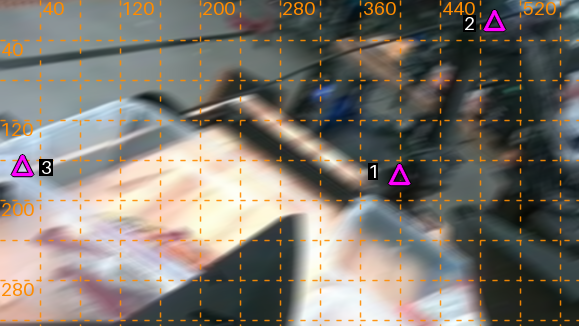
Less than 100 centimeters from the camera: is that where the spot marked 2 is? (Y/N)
Y

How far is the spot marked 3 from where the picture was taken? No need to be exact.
Around 37 centimeters.

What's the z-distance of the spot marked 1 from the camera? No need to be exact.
Close to 77 centimeters.

